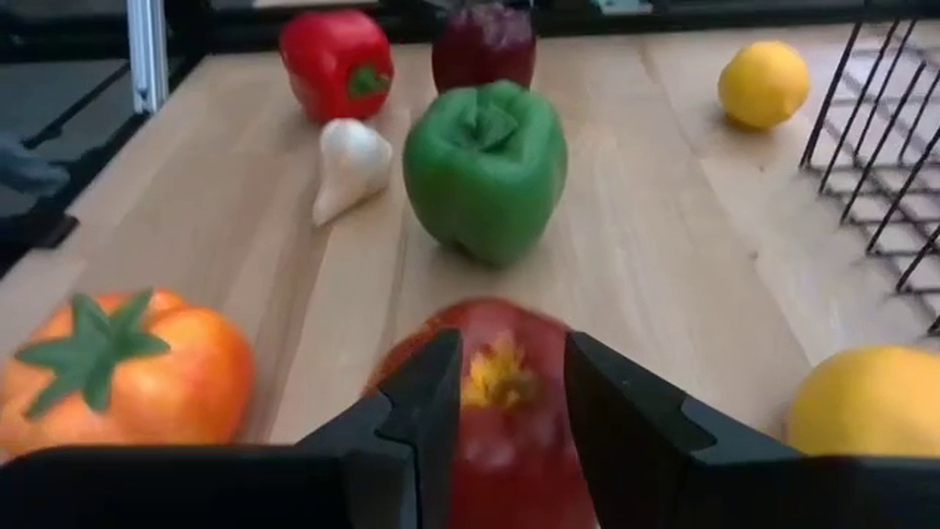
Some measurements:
**The gripper tips — how far from the lemon @ 765,75?**
0.308 metres

**If the hand keeps moving straight where it points, how far until the fingertips are level with the green pepper?**
0.115 metres

**vertical gripper-frame offset to the green pepper?**
0.029 metres up

**How far do I shift left or right to line up with the green pepper?**
0.005 metres to the left

